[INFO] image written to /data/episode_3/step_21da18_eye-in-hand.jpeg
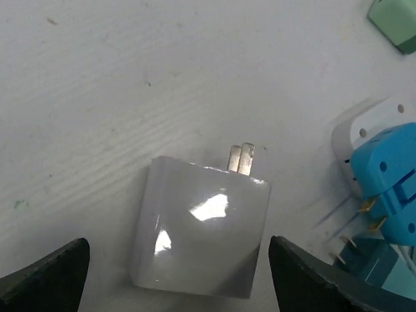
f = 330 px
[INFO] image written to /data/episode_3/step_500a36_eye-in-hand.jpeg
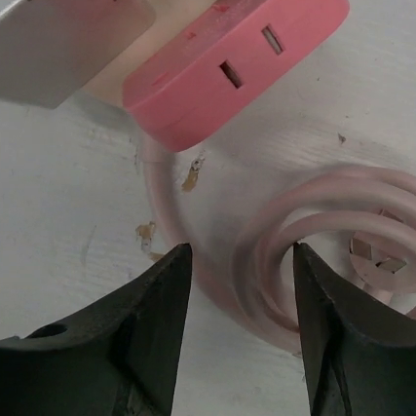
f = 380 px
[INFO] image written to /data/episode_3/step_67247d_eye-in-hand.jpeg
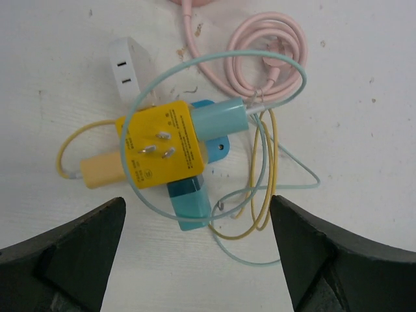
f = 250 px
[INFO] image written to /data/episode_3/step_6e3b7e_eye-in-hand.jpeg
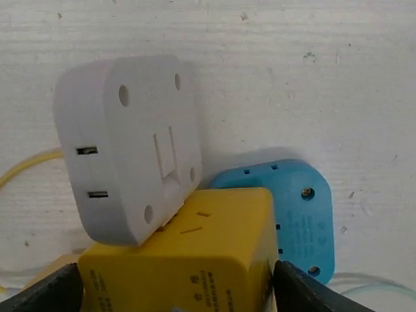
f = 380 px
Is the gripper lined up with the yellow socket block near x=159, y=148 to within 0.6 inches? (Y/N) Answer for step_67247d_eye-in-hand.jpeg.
N.
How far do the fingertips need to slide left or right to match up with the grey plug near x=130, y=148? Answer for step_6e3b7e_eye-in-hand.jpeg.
Left: 0.5 inches.
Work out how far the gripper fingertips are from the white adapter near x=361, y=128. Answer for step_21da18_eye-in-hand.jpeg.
Around 5.3 inches.
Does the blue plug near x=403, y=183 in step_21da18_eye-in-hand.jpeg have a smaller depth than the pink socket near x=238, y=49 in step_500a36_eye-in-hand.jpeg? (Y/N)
N.
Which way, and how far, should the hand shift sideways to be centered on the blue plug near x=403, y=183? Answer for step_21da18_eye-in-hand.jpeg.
Right: 4.9 inches.
